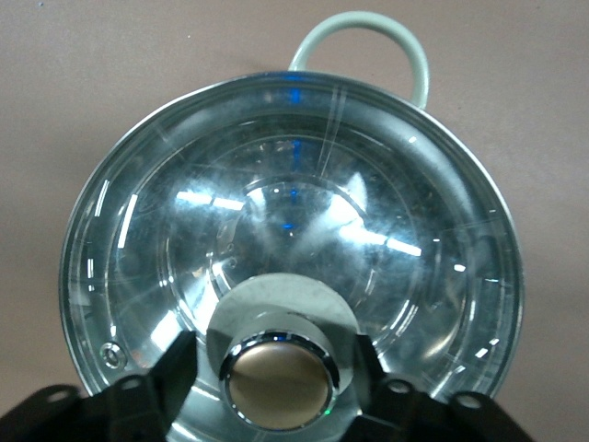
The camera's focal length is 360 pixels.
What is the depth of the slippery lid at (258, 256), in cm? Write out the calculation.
Real size ≈ 25.2 cm
Edges: (60, 294), (506, 209)
Apparent size = √((506 - 60)² + (294 - 209)²) = 454 px
Distance from the camera = focal length × real size / apparent size = 360 × 25.2 / 454 = 20.0 cm
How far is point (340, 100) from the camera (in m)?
0.18
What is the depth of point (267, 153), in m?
0.21
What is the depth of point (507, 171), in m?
0.30
